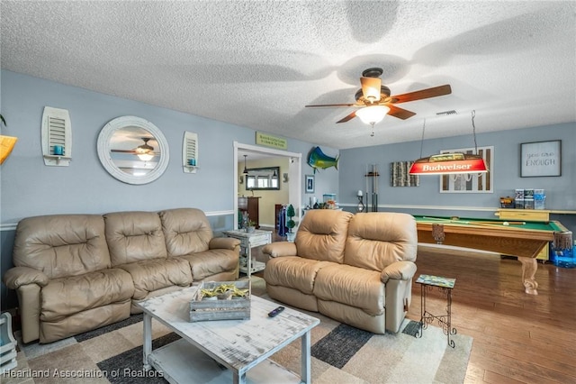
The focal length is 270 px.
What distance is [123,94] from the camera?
10.8 feet

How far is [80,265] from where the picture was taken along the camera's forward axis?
8.80 ft

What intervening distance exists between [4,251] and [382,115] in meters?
3.92

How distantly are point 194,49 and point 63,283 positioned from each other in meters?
2.29

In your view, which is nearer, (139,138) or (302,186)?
(139,138)

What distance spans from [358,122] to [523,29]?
2.68 meters

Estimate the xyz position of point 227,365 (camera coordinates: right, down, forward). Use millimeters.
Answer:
(-290, 827, 1290)

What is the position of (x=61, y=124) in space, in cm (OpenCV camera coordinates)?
(-248, -73, 296)

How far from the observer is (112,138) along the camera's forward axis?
338 cm

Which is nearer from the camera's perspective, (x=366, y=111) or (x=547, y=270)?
(x=366, y=111)

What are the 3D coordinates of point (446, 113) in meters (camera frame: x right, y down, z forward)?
(2.40, -1.19, 4.09)

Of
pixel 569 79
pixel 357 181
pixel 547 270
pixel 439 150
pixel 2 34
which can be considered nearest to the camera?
pixel 2 34

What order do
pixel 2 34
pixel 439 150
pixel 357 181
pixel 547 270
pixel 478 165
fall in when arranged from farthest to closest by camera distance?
pixel 357 181 > pixel 439 150 > pixel 547 270 > pixel 478 165 > pixel 2 34

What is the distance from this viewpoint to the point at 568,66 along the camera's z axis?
2.55 metres

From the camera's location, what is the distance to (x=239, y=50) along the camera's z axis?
7.52 feet

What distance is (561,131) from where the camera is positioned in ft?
15.6

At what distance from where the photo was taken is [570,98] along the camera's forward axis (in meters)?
3.46

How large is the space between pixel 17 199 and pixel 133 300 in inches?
60.7

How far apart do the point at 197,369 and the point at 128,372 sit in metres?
0.55

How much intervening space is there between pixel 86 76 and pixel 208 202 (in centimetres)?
226

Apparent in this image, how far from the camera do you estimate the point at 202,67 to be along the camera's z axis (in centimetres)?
259

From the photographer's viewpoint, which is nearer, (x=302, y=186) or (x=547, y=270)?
(x=547, y=270)

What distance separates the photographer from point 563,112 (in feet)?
13.2
